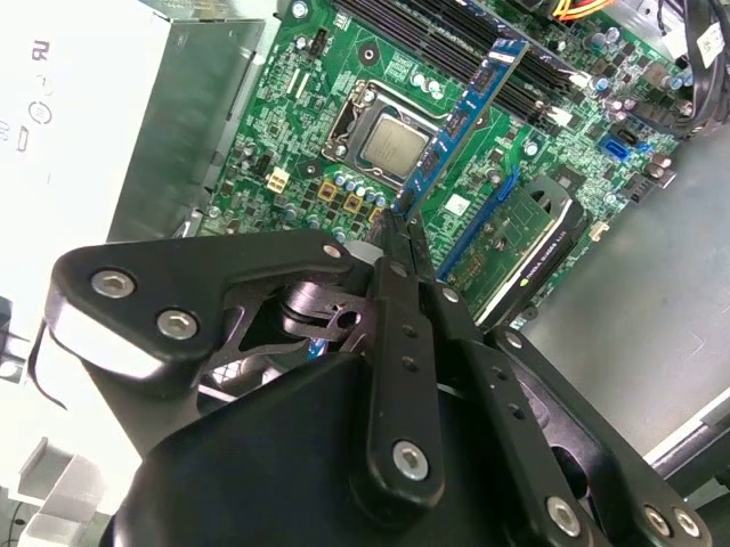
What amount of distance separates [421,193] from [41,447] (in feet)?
1.433

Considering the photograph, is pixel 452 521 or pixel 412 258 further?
pixel 412 258

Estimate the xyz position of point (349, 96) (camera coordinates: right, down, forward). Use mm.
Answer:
(-8, -100, 260)

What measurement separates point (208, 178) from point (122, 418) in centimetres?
25.0

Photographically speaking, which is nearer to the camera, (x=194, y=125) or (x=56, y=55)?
(x=56, y=55)

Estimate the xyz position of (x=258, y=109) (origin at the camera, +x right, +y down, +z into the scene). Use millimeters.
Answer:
(-62, -95, 266)

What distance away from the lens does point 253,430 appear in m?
0.067

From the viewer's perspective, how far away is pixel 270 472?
6.3cm

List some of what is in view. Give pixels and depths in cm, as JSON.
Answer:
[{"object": "ram", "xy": [462, 114], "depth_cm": 17.6}, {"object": "motherboard", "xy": [309, 114], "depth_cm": 26.8}, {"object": "CPU", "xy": [394, 141], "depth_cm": 27.1}]

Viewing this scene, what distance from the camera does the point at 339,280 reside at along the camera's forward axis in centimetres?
12.1

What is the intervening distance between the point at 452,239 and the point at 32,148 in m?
0.238

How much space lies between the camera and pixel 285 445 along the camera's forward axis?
0.067 meters

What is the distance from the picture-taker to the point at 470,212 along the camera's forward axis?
11.81 inches

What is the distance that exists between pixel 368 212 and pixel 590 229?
15.1 cm

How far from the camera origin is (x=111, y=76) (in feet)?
0.413

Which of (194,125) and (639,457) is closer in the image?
(639,457)

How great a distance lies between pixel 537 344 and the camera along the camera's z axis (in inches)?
12.82

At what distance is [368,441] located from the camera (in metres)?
0.067
